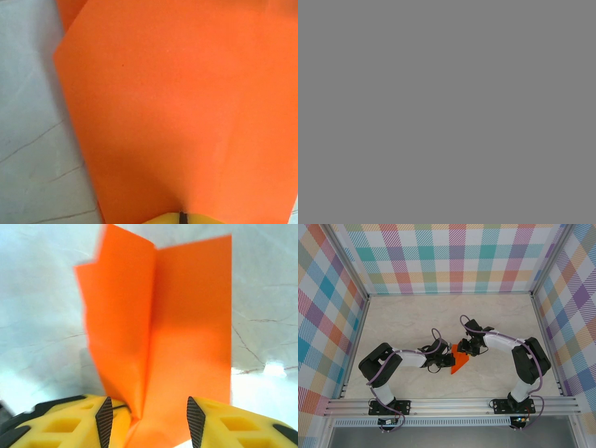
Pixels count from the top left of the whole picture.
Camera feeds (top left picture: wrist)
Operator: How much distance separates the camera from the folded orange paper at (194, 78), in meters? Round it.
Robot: 0.09
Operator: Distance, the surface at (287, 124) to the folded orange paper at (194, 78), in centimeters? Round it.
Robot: 5
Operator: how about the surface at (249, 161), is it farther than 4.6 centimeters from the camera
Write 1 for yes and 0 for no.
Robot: 1
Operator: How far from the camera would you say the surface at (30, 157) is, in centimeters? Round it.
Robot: 7
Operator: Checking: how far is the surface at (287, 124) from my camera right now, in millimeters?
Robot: 116
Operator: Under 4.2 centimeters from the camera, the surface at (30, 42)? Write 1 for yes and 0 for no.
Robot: 0
